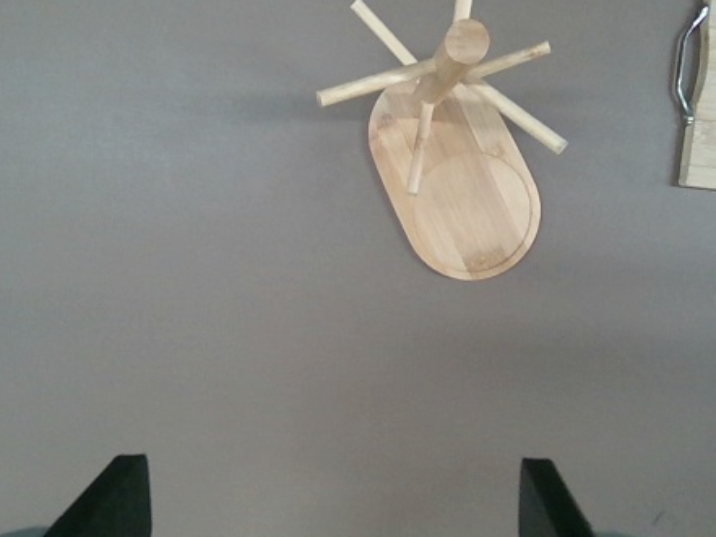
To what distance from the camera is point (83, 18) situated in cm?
61.4

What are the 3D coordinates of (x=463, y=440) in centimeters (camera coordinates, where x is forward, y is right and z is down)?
(66.9, 11.2, 18.3)

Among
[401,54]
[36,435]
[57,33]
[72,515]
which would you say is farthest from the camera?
[36,435]

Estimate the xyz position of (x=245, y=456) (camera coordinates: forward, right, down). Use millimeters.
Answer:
(672, -118, 199)

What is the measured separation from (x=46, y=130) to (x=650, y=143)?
60.8cm

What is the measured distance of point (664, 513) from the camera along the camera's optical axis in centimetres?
68.0

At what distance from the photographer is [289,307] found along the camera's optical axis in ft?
2.136

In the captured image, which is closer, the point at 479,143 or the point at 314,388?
the point at 479,143

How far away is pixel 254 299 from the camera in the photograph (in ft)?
2.133

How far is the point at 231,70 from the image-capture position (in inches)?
24.43

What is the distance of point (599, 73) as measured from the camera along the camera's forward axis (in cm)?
61.9

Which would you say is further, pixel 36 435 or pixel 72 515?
pixel 36 435

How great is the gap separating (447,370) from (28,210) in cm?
45.8

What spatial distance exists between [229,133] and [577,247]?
371mm

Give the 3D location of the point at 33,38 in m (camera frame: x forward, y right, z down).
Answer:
(0.617, -0.318, -0.227)

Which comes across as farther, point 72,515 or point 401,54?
point 401,54

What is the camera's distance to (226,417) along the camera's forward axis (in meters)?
0.667

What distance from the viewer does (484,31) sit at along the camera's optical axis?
333mm

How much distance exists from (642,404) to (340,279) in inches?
13.71

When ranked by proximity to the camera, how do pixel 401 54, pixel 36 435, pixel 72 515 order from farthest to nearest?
pixel 36 435
pixel 401 54
pixel 72 515

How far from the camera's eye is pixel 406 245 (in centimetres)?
64.3

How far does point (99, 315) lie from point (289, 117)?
0.281 m

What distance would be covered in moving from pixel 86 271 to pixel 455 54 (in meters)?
0.467
